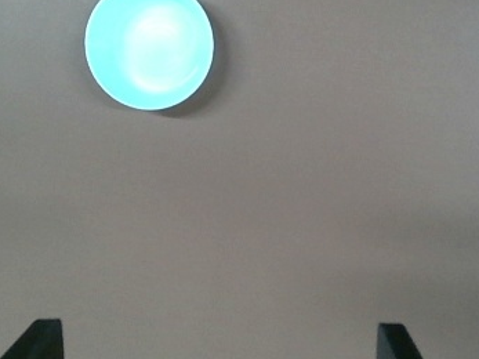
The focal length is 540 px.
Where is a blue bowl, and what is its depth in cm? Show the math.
Position in the image: (148, 42)
Endpoints: (84, 44), (214, 44)
Size in the image = 214 - 84 = 130 px
Physical size ≈ 12.2 cm
Depth = focal length * physical size / size in the image = 540 * 12.2 / 130 = 50.7 cm
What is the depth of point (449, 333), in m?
0.558
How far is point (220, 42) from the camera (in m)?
0.533
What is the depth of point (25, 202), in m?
0.561
